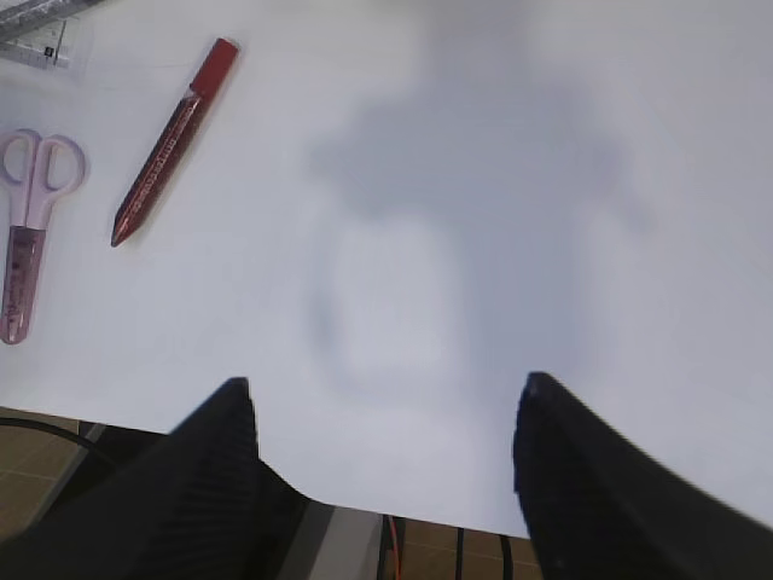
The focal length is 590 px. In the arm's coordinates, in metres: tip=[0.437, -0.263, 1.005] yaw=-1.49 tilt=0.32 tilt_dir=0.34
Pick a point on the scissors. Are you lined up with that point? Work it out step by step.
Scissors: pixel (33, 196)
Where the gripper would land: (408, 269)
Gap right in the picture ≈ -0.216 m
Gap up in the picture ≈ 0.040 m
Picture right, in the arm's axes = (cos(yaw), sin(yaw)) = (cos(-1.49), sin(-1.49)) = (0.081, -0.997)
Picture up, in the arm's axes = (-sin(yaw), cos(yaw)) = (0.997, 0.081)
Move = gap right × picture right + gap up × picture up = -0.216 × (0.081, -0.997) + 0.040 × (0.997, 0.081) = (0.022, 0.219) m
Target = tip + move = (0.437, -0.263) + (0.022, 0.219) = (0.459, -0.044) m
Length of the move = √(0.022² + 0.219²) = 0.220 m
Lined up (within 0.02 m)? 0.220 ≥ 0.02, so no
